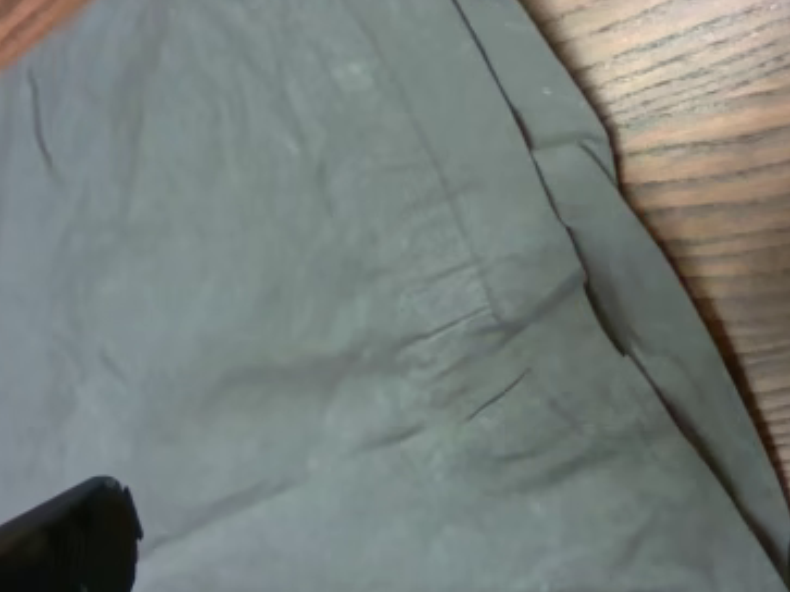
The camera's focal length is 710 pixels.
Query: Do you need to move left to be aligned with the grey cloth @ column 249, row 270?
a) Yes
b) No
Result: a) Yes
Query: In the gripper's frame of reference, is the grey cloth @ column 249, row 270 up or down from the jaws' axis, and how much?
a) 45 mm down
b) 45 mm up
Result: a) 45 mm down
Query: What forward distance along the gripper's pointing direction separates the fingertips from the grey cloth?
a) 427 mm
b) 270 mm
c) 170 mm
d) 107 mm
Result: c) 170 mm
